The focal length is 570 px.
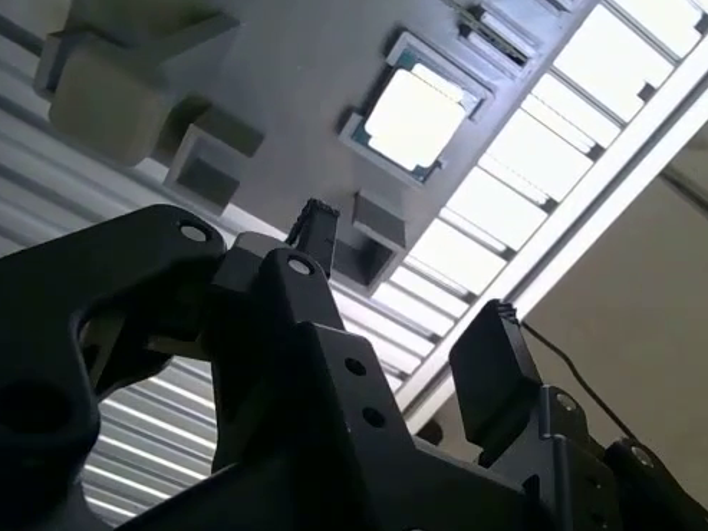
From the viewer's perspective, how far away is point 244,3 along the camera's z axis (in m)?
0.289

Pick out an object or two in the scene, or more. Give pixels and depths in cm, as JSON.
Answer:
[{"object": "cpu", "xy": [417, 118], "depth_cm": 29.6}]

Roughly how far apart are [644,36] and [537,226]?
0.381 ft

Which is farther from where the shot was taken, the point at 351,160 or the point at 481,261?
the point at 481,261

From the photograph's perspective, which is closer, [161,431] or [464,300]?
[464,300]

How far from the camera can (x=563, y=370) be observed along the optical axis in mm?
1411

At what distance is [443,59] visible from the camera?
0.946 feet

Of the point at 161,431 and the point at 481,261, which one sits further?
the point at 161,431

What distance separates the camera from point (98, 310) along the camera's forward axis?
0.083m

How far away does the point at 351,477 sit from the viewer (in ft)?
0.221

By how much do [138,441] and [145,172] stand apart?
0.743ft

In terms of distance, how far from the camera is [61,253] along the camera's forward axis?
0.286 ft

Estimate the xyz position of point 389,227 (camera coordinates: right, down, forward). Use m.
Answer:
(0.020, -0.021, 0.321)

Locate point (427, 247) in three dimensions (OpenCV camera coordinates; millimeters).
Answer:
(46, -11, 356)

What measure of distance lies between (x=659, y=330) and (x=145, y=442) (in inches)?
50.34

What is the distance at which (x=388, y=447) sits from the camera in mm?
74

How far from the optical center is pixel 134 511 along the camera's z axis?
0.490m

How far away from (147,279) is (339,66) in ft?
0.769
